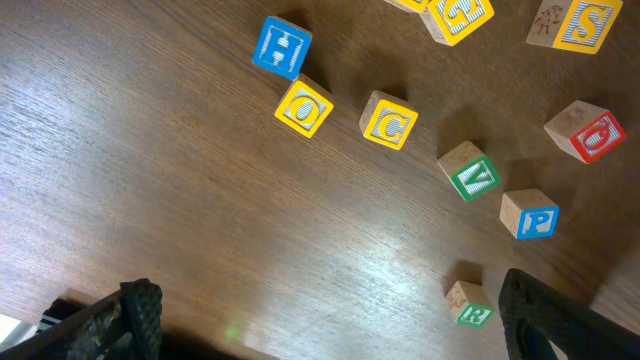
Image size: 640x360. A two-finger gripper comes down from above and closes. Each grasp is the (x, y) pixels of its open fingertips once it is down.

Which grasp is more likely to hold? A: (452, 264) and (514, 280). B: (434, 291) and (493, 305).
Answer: B

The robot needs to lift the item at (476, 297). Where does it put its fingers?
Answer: [[443, 293], [484, 303]]

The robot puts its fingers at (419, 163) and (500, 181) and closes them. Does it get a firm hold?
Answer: Yes

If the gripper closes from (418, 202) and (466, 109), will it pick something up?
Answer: No

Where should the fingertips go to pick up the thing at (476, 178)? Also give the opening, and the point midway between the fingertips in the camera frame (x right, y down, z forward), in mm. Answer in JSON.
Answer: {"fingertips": [[434, 183], [493, 148]], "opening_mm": 53, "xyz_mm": [117, -12, 266]}

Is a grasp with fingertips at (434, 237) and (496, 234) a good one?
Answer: No

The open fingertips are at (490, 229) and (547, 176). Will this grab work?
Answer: Yes

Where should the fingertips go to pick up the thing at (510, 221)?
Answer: [[493, 232], [558, 186]]

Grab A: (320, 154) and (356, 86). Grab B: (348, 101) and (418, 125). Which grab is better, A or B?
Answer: B

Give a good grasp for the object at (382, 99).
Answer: [[351, 101], [416, 126]]

